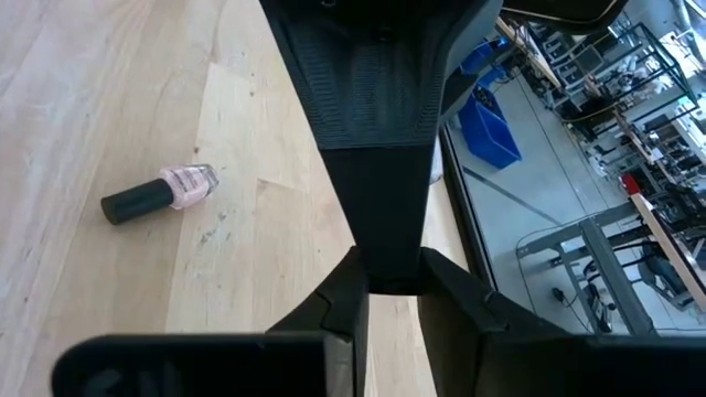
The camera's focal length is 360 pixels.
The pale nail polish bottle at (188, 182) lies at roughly 201 mm from the camera.
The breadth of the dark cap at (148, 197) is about 15 mm.
